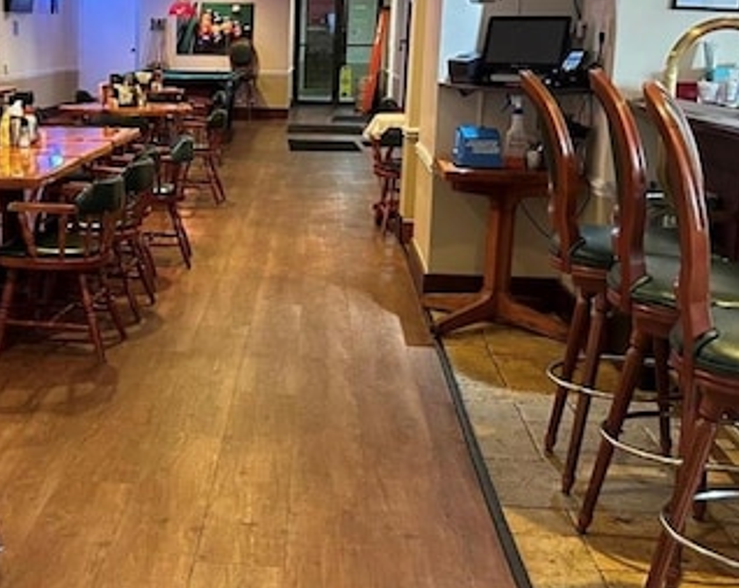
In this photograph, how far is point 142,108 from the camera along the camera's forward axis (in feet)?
29.5

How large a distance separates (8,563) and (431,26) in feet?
14.0

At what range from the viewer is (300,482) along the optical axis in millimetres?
3436

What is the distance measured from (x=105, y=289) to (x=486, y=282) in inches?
73.0

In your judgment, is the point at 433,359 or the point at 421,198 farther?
the point at 421,198

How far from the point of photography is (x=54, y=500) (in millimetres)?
3184

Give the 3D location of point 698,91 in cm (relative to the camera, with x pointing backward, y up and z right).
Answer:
(-475, 88, 140)

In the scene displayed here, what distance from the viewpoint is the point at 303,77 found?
1906cm

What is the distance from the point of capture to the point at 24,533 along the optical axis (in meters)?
2.96

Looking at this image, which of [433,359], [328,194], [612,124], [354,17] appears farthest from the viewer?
[354,17]

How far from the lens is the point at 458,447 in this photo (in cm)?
381

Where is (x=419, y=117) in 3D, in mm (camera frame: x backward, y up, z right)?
(-6892, 1142, 313)

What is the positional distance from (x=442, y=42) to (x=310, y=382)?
2.20 meters

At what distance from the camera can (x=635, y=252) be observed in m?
2.85

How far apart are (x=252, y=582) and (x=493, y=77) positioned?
3276 mm

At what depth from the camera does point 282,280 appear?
20.5 feet

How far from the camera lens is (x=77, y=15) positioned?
1776 centimetres

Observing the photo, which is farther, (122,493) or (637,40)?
(637,40)

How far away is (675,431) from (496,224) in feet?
4.82

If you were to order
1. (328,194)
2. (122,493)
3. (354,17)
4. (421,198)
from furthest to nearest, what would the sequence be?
1. (354,17)
2. (328,194)
3. (421,198)
4. (122,493)

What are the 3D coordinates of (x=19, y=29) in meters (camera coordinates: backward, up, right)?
(-14.75, 3.85, -5.06)

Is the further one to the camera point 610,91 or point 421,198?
point 421,198

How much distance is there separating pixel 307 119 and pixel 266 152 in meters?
4.12
